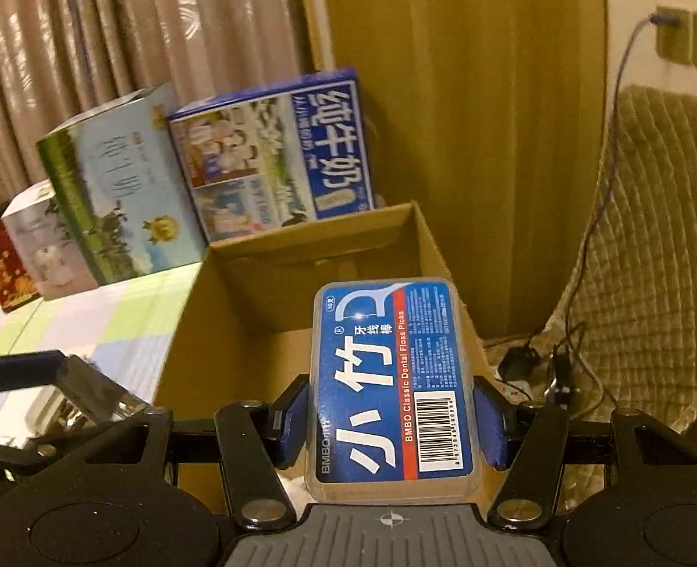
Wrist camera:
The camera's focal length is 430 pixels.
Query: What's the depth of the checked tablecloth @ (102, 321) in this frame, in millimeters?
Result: Looks like 585 mm.
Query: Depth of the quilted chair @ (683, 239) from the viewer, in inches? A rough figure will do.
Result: The depth is 19 in.
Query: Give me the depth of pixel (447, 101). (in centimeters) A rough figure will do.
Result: 67 cm.
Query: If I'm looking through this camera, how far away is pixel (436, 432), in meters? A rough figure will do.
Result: 0.11 m or so.
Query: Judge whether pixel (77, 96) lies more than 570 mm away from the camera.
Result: Yes.
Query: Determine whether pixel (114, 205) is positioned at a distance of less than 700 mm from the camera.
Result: Yes.
